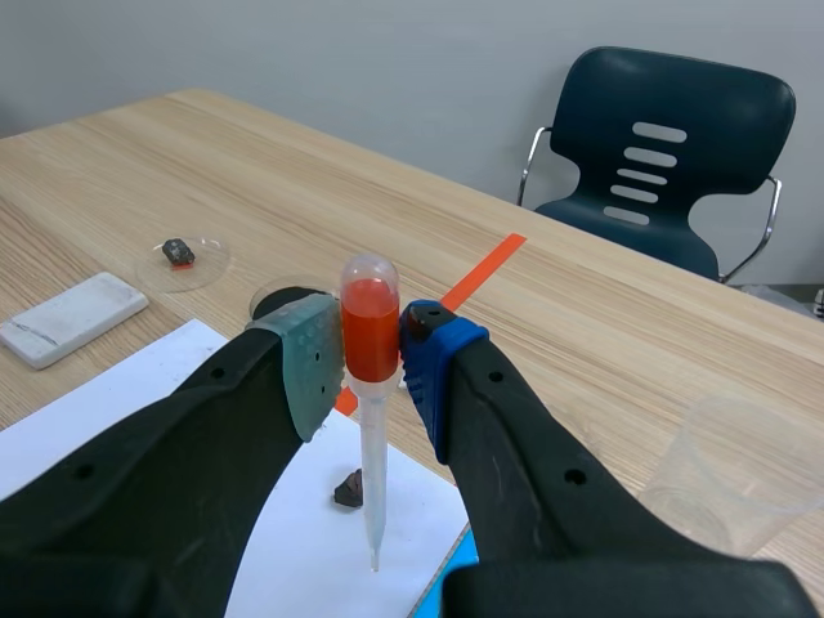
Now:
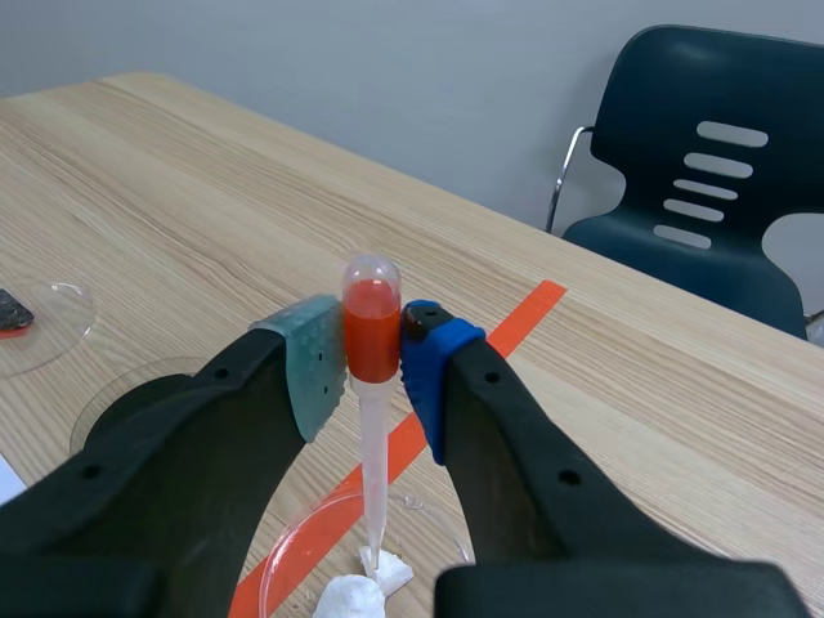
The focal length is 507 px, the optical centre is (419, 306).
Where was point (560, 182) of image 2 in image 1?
[526, 172]
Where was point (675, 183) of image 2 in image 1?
[618, 172]
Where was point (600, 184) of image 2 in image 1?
[559, 174]
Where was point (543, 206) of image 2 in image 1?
[514, 190]
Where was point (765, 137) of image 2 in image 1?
[684, 134]
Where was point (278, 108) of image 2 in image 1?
[290, 114]
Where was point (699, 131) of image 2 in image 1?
[634, 130]
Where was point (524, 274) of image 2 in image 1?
[499, 230]
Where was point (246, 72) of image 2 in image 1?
[264, 84]
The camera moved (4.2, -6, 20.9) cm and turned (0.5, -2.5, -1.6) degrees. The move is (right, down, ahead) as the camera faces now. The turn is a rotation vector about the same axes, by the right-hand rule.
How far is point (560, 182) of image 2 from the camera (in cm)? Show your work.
In image 1: (526, 172)
Lens distortion: small
With the camera's turn undone = (526, 172) rotated by (-0.5, 2.5, 1.6) degrees = (553, 179)
Disparity in x = 553 - 560 = -7 px, too small to triangulate
Depth by eye ≈ 90.3 cm
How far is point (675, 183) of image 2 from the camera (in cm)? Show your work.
In image 1: (618, 172)
Lens distortion: small
With the camera's turn undone = (618, 172) rotated by (-0.5, 2.5, 1.6) degrees = (647, 180)
Disparity in x = 647 - 675 = -28 px
Pixels from centre = 647 - 419 = 228 px
Depth = (focal length × move right - pixels from centre × move ahead) / disparity = (507 × 4.2 - 228 × 20.9) / (-28) = (2129.4 - 4765.2) / (-28) = -2635.8 / (-28) = 94.1 cm
